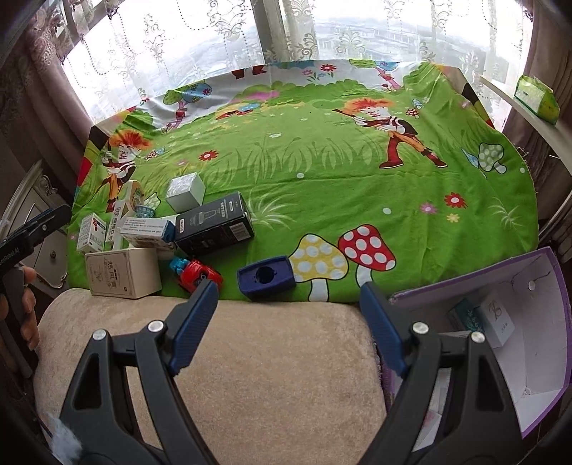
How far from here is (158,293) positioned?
0.216 meters

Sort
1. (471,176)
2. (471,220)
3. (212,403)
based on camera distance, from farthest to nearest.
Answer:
(471,176) > (471,220) > (212,403)

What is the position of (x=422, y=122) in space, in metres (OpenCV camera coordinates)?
(0.261, -0.197, 0.343)

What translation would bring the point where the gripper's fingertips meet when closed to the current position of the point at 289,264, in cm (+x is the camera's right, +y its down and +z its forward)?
(-0.1, 0.0, 6.1)

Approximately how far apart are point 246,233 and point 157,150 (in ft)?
1.292

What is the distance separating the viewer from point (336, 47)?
48.6cm

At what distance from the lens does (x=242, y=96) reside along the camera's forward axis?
1.763ft

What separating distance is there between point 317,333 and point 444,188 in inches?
9.84

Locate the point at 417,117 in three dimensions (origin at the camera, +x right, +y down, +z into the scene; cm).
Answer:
(26.2, -21.3, 35.7)

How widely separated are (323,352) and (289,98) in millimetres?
523

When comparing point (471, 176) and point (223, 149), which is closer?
point (471, 176)

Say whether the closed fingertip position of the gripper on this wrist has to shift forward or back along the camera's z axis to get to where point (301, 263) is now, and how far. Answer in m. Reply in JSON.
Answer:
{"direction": "forward", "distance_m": 0.089}

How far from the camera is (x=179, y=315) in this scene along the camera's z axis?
78 millimetres

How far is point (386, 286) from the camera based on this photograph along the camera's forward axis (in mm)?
189

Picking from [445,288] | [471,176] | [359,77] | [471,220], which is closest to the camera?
[445,288]

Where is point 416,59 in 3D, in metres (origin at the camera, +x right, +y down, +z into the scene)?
(0.380, -0.486, 0.435)

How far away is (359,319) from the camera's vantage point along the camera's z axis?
0.589 ft

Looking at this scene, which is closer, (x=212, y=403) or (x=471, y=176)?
(x=212, y=403)

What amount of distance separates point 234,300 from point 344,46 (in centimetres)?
69.2

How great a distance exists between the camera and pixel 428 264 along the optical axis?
0.190 meters

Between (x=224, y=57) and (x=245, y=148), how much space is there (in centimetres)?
42.9

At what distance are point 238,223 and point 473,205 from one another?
0.299m

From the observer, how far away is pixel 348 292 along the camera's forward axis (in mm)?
193

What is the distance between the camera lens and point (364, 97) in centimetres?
43.3

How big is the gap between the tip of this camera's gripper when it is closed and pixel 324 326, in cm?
6.0

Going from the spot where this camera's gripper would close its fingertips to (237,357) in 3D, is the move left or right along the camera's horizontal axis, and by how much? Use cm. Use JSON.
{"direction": "left", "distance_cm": 3.4}
